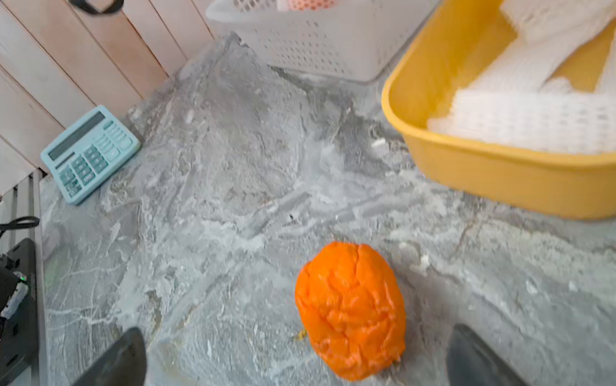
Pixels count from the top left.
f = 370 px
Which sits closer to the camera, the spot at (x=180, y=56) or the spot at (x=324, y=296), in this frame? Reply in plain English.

The spot at (x=324, y=296), I think.

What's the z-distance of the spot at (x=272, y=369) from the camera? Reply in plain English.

It's 10.1 in away.

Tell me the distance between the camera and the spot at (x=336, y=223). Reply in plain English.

Its depth is about 12.1 in.

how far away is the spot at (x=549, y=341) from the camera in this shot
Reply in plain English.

Roughly 8.0 in from the viewpoint.

